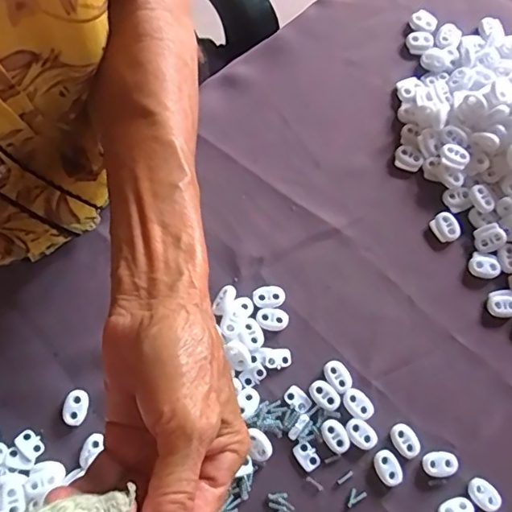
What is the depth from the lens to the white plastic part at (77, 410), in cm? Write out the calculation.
Edge pixels: (75, 389), (75, 426)
True size across the view ≈ 2.5 cm
Size in the image = 426 - 389 = 37 px
Focal length ≈ 530 px
Depth = focal length * true size / size in the image = 530 * 2.5 / 37 = 35.8 cm
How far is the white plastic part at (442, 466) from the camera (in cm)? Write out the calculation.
Edge pixels: (421, 464), (458, 464)
True size across the view ≈ 2.5 cm
Size in the image = 458 - 421 = 37 px
Depth = focal length * true size / size in the image = 530 * 2.5 / 37 = 35.8 cm
